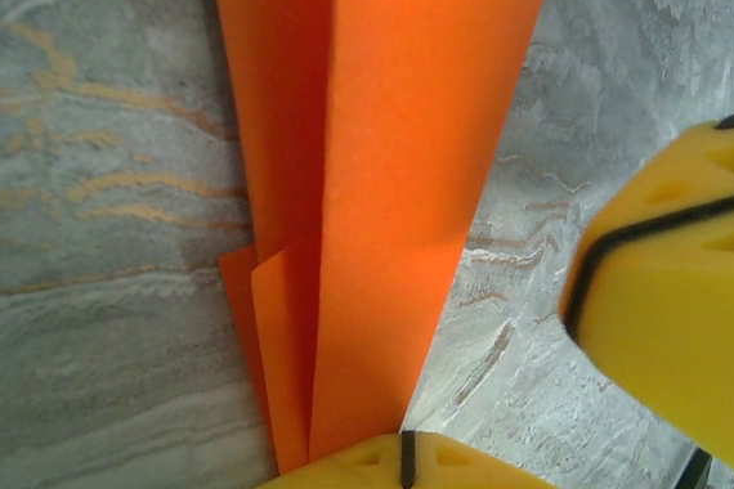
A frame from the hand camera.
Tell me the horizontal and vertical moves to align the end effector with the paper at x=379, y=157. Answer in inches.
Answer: 0.1 left and 2.3 up
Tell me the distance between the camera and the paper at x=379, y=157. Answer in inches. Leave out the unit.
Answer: 2.3
